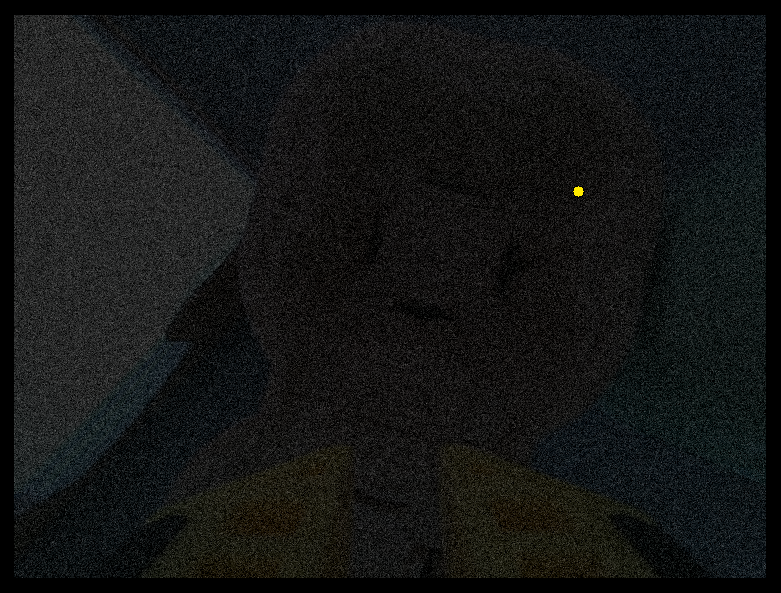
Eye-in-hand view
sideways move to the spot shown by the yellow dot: right 5.1 cm
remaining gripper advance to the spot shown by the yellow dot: 6.0 cm
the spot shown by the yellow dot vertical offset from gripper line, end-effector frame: up 4.2 cm
